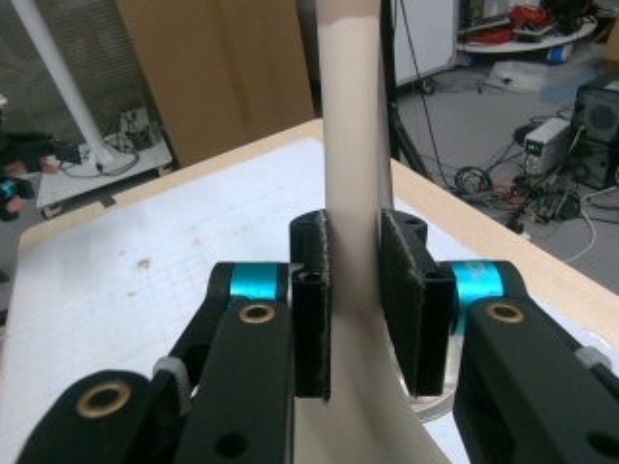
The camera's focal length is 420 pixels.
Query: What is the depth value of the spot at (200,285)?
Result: That's 0.50 metres.
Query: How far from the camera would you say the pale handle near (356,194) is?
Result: 0.10 metres, roughly.
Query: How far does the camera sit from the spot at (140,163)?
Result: Looks like 2.16 metres.
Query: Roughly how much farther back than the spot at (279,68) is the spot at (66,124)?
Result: 0.82 metres.
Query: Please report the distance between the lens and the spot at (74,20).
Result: Approximately 2.36 metres.
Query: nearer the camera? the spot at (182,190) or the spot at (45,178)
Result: It looks like the spot at (182,190) is nearer.
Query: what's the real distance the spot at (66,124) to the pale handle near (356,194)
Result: About 3.27 metres apart.
